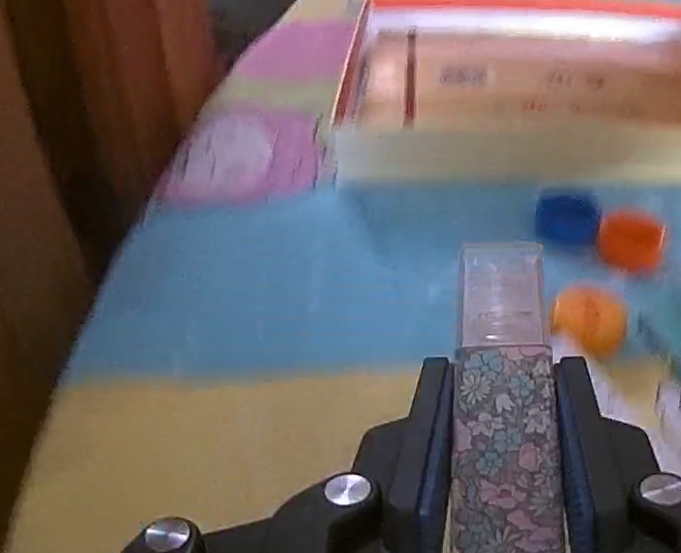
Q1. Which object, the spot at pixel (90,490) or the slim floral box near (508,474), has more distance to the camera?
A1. The spot at pixel (90,490) is more distant.

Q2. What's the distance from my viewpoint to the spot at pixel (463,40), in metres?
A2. The depth is 0.428 m.

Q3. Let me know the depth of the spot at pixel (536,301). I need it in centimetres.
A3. Roughly 11.5 cm.

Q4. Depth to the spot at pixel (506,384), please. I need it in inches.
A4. I'd say 4.2 in.

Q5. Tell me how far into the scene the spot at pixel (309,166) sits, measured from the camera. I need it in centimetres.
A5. Estimated at 31.2 cm.

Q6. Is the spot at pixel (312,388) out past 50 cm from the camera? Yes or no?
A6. no

